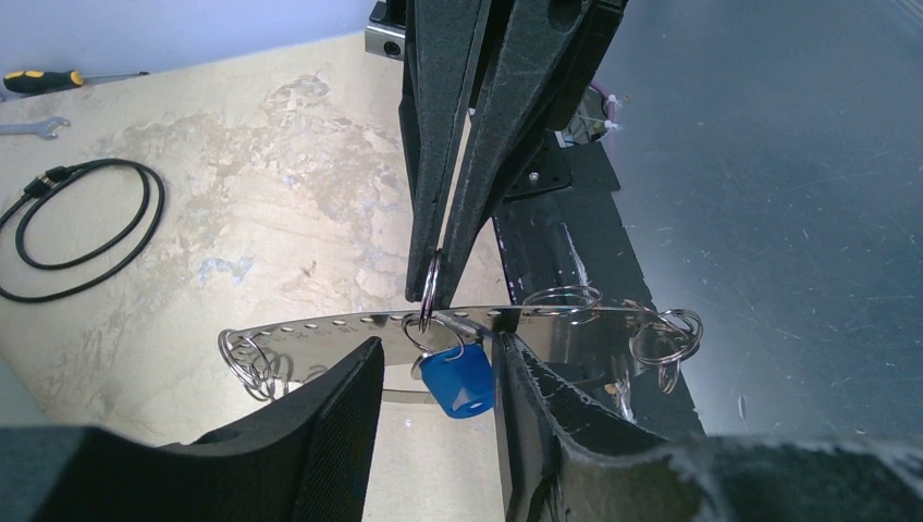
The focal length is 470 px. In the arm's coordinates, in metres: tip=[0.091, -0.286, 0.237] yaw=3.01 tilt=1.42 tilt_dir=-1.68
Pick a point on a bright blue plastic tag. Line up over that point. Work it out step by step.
Bright blue plastic tag: at (456, 375)
Where the gripper would land: (443, 341)
Offset right in the image: about 0.004 m
Offset up in the image: about -0.012 m
Image right, in the arm's axes = (cos(yaw), sin(yaw)) = (cos(3.01), sin(3.01)) = (-0.991, 0.131)
Image up, in the arm's axes = (-sin(yaw), cos(yaw)) = (-0.131, -0.991)
Move = offset right * image right + offset up * image up = 0.004 * (-0.991, 0.131) + (-0.012) * (-0.131, -0.991) = (-0.002, 0.012) m
Goal = tip + move = (0.091, -0.286) + (-0.002, 0.012) = (0.089, -0.274) m
Distance to move = sqrt((-0.002)^2 + 0.012^2) = 0.012 m
Lined up already (within 0.02 m)? 0.012 < 0.02, so yes
